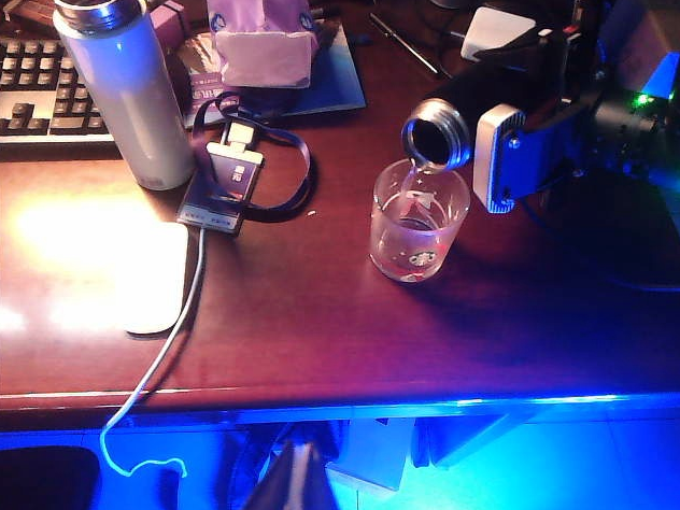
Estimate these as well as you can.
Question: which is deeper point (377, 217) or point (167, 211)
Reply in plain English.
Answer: Point (167, 211) is deeper.

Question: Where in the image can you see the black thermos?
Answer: (461, 113)

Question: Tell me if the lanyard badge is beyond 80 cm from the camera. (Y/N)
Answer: N

